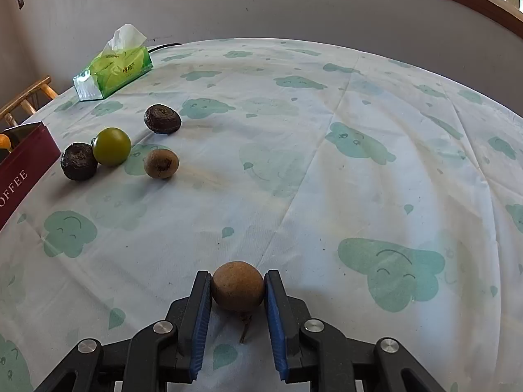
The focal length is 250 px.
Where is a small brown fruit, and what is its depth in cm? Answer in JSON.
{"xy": [160, 162], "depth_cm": 17.8}
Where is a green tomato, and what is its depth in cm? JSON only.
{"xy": [112, 145], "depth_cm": 19.8}
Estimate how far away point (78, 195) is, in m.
0.195
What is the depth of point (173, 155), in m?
0.183
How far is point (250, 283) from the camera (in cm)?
10.8
